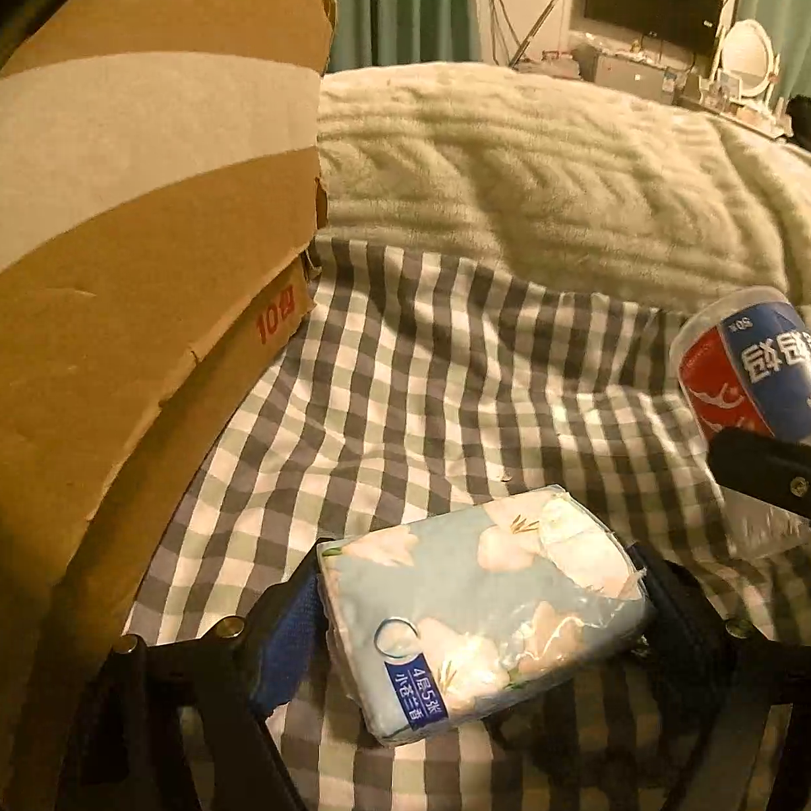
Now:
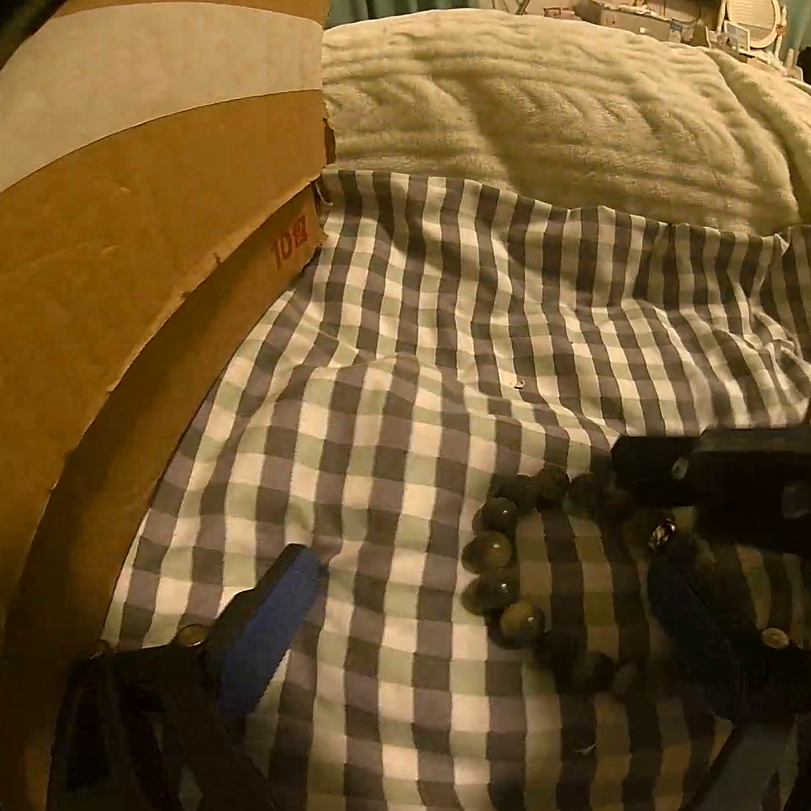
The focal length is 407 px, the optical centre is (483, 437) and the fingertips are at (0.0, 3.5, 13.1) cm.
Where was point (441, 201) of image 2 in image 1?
[434, 281]
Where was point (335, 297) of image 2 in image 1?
[324, 378]
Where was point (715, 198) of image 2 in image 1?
[708, 283]
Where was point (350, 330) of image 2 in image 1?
[337, 415]
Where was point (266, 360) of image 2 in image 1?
[251, 455]
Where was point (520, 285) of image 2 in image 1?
[509, 372]
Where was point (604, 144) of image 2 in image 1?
[603, 226]
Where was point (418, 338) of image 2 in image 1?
[406, 425]
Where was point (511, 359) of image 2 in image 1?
[498, 449]
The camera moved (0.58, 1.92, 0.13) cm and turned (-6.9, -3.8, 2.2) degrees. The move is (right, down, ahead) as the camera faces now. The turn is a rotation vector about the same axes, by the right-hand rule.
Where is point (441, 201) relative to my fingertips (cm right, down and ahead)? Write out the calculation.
Same point in image 1: (434, 281)
Lens distortion: too large to triangulate
Depth ~ 17.8 cm
Right of the camera ~ -2.1 cm
Down from the camera ~ -11.8 cm
Offset = (right, down, depth) - fingertips = (-2.1, -11.8, 17.8) - (0.0, 3.5, 13.1) = (-2.1, -15.3, 4.7) cm
Between the fingers? no
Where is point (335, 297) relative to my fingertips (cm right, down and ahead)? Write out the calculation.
Same point in image 1: (324, 378)
Lens distortion: too large to triangulate
Depth ~ 17.0 cm
Right of the camera ~ -6.8 cm
Down from the camera ~ -6.4 cm
Offset = (right, down, depth) - fingertips = (-6.8, -6.4, 17.0) - (0.0, 3.5, 13.1) = (-6.8, -9.9, 3.9) cm
Between the fingers? no
